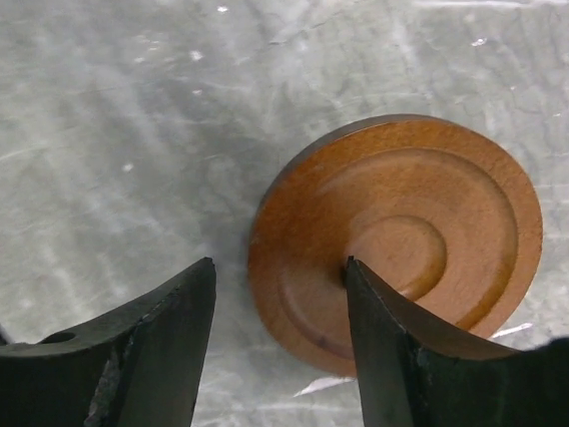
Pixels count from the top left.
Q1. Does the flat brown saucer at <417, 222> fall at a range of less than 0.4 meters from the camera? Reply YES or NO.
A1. YES

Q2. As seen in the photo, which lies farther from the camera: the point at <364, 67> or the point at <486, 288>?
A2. point at <486, 288>

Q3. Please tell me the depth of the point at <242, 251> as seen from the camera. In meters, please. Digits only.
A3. 0.151

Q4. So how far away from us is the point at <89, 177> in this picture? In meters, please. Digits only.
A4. 0.138

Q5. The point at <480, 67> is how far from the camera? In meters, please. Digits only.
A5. 0.127

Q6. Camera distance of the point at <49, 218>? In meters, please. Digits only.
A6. 0.143

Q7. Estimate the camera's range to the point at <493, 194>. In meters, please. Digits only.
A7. 0.135

